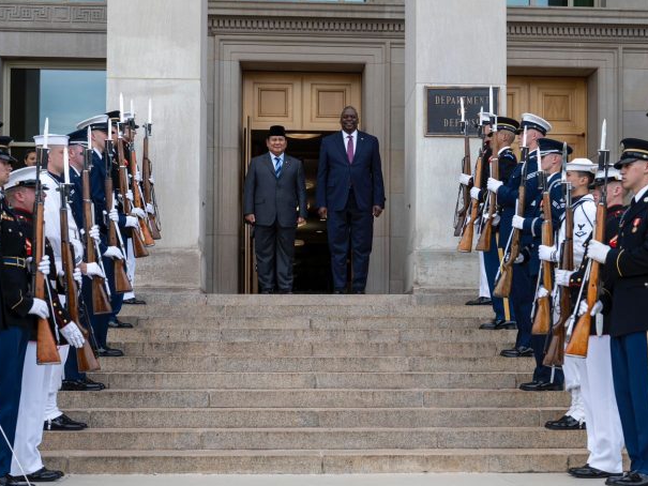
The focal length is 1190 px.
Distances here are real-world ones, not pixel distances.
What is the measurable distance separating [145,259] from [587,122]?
8.23 meters

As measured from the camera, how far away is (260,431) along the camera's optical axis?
925 centimetres

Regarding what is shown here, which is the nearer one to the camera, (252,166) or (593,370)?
(593,370)

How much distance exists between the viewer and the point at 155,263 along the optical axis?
13780 mm

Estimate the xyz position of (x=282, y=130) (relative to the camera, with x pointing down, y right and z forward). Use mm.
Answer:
(-1404, -519, 14806)

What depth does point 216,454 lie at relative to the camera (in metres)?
8.89

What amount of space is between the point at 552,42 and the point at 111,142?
9.01 meters

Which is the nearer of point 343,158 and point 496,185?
point 496,185

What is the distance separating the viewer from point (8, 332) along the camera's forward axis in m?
7.62

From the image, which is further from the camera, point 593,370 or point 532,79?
point 532,79

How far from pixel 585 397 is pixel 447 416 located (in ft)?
4.49

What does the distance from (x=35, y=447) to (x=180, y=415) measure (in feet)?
5.11

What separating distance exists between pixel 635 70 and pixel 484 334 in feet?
27.1

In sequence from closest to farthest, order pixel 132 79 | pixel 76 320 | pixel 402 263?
pixel 76 320 < pixel 132 79 < pixel 402 263

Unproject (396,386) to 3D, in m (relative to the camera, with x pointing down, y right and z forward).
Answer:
(1.26, 0.64, 10.39)

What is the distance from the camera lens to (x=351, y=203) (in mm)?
14393

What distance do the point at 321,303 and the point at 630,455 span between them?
4.96 metres

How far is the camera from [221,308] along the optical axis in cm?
1233

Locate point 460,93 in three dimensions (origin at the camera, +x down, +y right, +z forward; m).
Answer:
(-1.79, 1.63, 14.30)

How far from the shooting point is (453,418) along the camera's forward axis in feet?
31.9

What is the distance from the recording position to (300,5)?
17846 mm

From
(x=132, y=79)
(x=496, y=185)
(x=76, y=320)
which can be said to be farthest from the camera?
(x=132, y=79)

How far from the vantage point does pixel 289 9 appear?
58.4 feet
